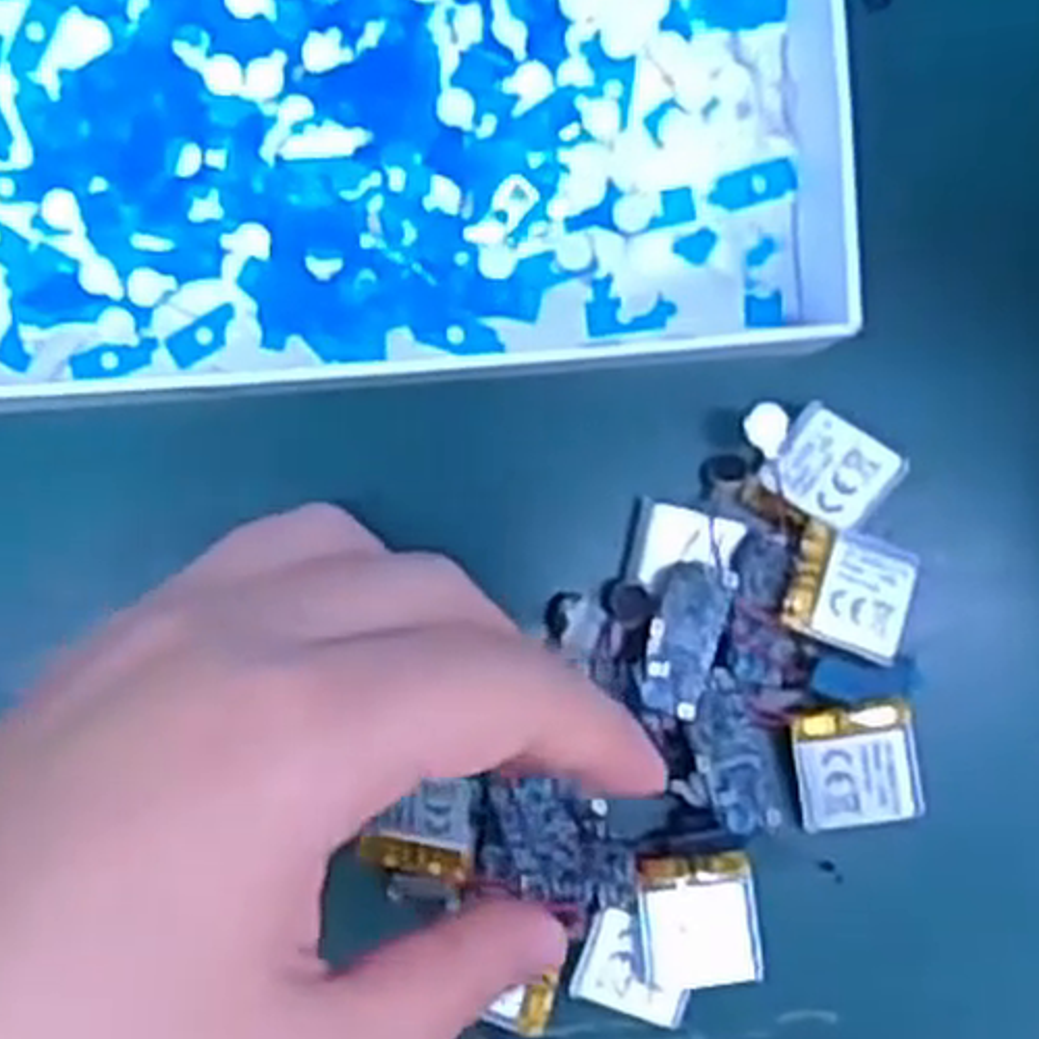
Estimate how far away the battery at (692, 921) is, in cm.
28.1
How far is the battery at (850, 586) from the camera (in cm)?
27.8
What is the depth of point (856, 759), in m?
0.28
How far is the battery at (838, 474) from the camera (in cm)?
27.8
